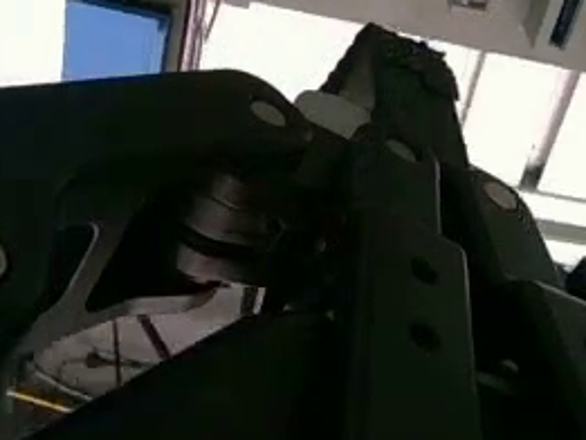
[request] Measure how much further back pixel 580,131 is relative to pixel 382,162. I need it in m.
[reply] 0.255 m
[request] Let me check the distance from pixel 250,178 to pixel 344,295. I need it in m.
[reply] 0.024 m
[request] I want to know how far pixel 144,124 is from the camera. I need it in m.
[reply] 0.100 m
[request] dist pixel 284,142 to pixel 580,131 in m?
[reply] 0.289 m
